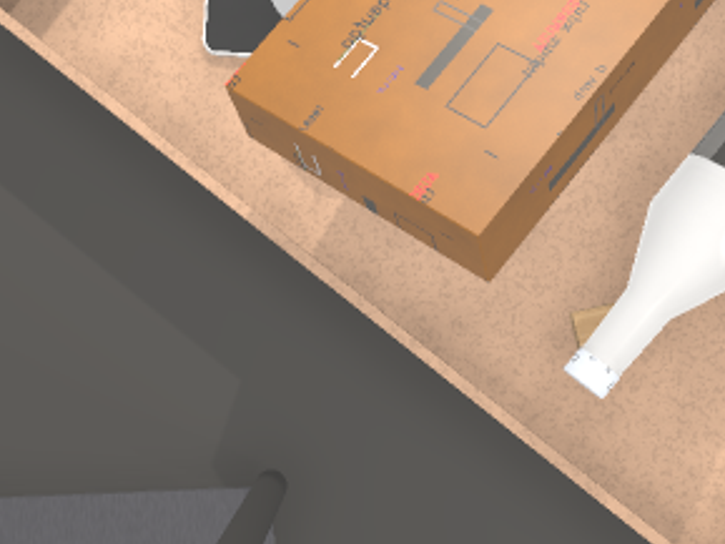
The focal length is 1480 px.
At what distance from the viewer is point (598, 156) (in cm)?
97.4

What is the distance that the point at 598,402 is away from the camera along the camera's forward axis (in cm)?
97.2

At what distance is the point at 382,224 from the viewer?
97.4 centimetres

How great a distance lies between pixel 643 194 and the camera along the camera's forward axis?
973mm

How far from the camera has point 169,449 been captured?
38.42 inches

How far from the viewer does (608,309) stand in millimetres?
955

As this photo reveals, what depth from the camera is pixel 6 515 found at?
96.6cm

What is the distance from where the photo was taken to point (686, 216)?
0.903 m
